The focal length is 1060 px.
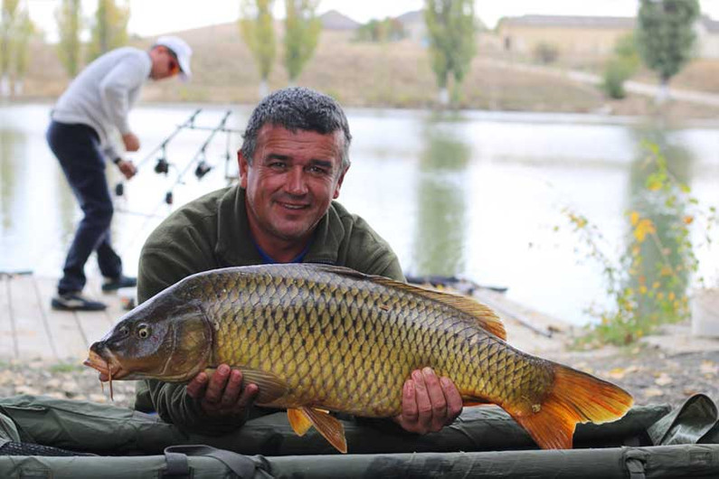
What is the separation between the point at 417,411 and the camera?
5.64 ft

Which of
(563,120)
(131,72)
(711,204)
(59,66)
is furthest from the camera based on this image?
(59,66)

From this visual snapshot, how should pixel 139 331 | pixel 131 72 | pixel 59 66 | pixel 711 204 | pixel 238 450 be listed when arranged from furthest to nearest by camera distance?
pixel 59 66 > pixel 711 204 > pixel 131 72 > pixel 238 450 > pixel 139 331

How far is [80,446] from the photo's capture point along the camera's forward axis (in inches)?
77.9

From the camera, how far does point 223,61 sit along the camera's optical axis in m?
42.8

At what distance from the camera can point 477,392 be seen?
5.65ft

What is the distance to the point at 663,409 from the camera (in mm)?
2238

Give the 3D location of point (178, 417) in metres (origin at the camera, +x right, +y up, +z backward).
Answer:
(-0.32, -0.32, -1.89)

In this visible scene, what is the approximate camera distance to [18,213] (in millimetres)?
9359

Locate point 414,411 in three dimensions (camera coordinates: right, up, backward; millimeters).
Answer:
(89, -279, -1717)

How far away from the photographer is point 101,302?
523cm

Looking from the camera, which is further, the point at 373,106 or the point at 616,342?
the point at 373,106

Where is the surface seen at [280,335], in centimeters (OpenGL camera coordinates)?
(-12, -15, -165)

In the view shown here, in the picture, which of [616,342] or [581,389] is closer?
[581,389]

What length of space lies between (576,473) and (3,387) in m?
2.49

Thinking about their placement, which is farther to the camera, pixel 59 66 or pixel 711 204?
pixel 59 66

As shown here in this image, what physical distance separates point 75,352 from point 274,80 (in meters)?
36.5

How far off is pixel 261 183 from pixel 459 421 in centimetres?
62

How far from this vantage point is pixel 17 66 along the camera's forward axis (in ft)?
122

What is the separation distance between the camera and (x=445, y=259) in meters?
7.86

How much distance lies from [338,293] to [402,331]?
0.12 meters

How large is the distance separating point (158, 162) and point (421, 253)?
9.87 ft

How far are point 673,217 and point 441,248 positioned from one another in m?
2.79
